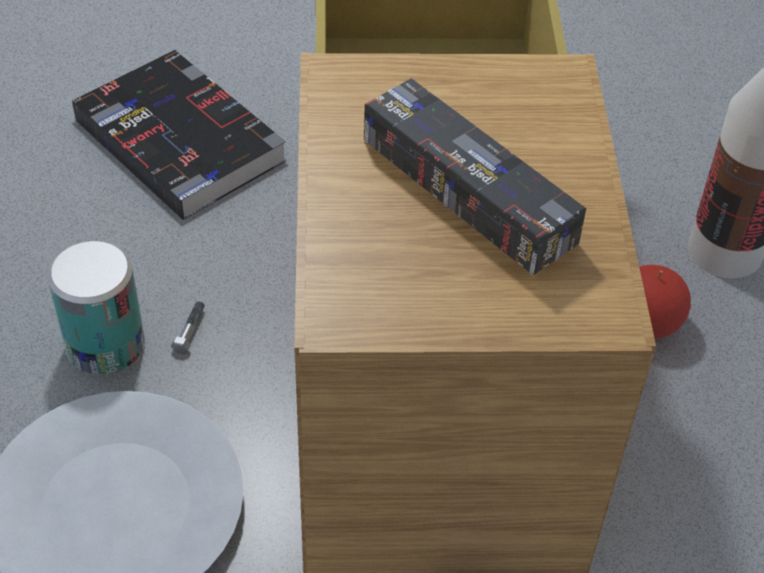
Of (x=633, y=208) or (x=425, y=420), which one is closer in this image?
(x=425, y=420)

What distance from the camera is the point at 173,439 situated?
1.153 m

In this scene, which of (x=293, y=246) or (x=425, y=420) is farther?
(x=293, y=246)

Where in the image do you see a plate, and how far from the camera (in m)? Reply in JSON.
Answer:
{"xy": [118, 489], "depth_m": 1.124}

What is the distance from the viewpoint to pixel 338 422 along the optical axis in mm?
895

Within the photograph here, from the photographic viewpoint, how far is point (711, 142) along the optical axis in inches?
56.87

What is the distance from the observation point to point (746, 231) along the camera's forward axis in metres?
1.258

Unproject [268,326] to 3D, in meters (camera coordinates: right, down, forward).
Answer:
(-0.109, 0.039, 1.253)

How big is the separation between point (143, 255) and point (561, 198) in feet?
1.838

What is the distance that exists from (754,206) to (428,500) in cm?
47.4

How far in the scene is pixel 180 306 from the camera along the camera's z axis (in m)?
1.267

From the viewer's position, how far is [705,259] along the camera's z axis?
4.287ft

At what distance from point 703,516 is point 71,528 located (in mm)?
541

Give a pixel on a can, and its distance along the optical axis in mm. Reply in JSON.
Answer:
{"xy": [97, 307], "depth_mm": 1134}

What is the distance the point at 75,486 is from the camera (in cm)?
112.4

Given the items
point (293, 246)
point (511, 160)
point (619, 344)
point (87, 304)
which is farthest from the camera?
point (293, 246)

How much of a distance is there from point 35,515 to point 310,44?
0.681 metres

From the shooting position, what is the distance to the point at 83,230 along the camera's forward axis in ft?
4.364

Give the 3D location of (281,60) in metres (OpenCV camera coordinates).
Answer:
(-0.118, -0.264, 1.518)
